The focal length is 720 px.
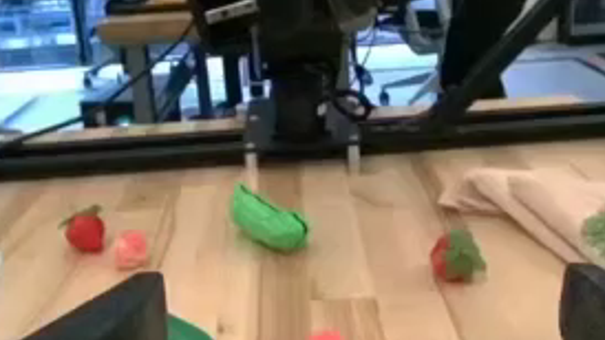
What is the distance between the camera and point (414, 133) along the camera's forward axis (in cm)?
77.3

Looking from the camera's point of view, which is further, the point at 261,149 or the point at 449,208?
the point at 261,149

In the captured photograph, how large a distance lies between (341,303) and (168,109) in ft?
7.636

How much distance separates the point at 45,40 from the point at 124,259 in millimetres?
3870

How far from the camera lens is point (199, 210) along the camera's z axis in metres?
0.654

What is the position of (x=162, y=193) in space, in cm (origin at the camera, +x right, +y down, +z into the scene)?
(-13.8, 2.3, 70.5)

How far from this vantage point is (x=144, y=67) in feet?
7.304

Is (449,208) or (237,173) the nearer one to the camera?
(449,208)

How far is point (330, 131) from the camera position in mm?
775

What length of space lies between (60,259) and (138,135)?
0.282 meters

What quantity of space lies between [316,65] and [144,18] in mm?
1483

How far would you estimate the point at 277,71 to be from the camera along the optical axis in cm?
74.7

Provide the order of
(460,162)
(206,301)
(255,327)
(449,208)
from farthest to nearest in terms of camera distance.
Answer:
(460,162), (449,208), (206,301), (255,327)

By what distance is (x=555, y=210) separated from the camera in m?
0.545

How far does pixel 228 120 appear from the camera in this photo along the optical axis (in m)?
0.914

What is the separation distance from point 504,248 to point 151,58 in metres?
1.892

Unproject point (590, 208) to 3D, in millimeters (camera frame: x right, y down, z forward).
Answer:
(218, 29, 545)

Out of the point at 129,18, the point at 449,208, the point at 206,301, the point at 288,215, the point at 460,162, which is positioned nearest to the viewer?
the point at 206,301

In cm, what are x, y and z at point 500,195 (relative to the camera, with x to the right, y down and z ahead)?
(16.2, 2.1, 59.2)

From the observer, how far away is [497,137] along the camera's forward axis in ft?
2.553

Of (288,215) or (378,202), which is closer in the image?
(288,215)

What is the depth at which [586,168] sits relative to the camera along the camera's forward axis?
695 millimetres
